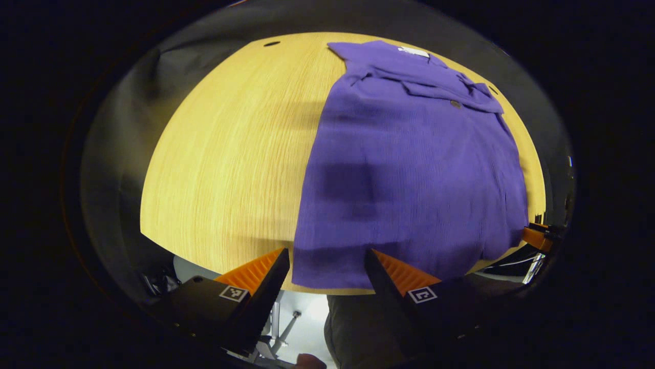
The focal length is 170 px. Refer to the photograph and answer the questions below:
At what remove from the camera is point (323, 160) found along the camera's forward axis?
178 millimetres

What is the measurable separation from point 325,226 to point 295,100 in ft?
0.665

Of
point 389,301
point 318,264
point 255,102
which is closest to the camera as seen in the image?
point 389,301

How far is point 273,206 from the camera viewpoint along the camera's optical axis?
0.176 m

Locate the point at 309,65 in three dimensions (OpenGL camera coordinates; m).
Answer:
(-0.035, 0.266, -0.229)

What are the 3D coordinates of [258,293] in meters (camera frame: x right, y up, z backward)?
(-0.042, -0.072, -0.073)

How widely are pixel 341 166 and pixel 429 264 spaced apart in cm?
16.3

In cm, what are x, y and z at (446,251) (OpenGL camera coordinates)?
(13.9, -8.4, -13.9)

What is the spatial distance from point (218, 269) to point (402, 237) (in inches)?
9.51

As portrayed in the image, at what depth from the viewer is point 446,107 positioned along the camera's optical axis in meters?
0.192

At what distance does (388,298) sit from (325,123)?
208 mm

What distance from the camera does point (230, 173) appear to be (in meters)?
0.190

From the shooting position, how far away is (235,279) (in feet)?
0.271

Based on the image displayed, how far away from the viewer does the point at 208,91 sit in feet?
0.823

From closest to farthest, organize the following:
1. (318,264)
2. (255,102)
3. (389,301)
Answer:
1. (389,301)
2. (318,264)
3. (255,102)

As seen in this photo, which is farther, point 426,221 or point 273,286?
point 426,221

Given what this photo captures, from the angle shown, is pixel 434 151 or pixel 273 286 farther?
pixel 434 151

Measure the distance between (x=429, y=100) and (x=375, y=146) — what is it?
0.159 meters

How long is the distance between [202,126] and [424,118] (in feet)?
1.231

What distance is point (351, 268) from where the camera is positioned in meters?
0.151

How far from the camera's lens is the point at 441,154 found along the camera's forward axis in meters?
0.174

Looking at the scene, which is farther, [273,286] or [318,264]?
[318,264]

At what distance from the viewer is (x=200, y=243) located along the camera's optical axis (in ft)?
0.565
